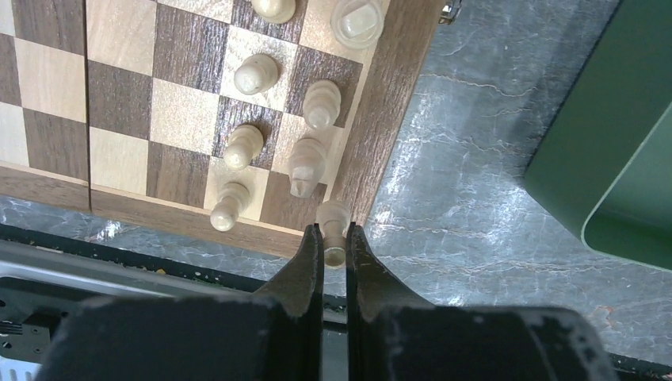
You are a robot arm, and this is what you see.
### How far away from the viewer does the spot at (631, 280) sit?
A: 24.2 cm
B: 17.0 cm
A

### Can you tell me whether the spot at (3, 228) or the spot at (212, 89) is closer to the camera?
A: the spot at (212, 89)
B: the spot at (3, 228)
A

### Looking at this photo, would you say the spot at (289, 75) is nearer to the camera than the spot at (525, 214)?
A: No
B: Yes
B

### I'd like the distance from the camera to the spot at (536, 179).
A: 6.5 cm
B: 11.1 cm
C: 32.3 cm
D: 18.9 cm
D

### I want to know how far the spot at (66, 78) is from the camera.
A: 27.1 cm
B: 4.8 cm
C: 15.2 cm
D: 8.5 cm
C

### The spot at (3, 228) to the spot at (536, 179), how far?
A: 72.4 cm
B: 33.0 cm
B

